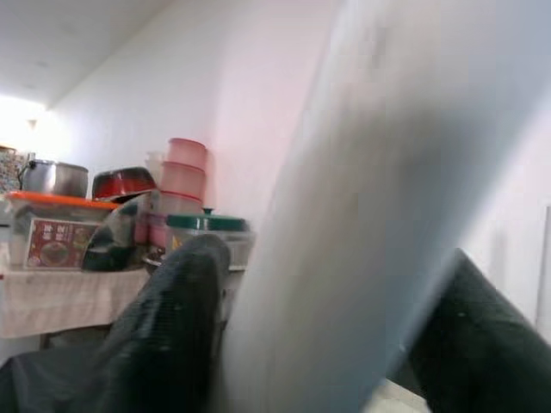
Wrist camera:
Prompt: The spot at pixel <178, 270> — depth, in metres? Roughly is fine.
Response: Approx. 0.08 metres

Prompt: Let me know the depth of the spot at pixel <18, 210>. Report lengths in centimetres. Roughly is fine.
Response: Approx. 122 centimetres

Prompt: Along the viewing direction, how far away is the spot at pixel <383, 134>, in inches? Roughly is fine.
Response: Approx. 3 inches

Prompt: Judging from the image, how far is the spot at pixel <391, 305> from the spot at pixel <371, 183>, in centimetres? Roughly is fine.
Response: Approx. 2 centimetres

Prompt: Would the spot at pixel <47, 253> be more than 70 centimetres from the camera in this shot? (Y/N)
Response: Y

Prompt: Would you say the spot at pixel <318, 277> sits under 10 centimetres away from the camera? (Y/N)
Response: Y

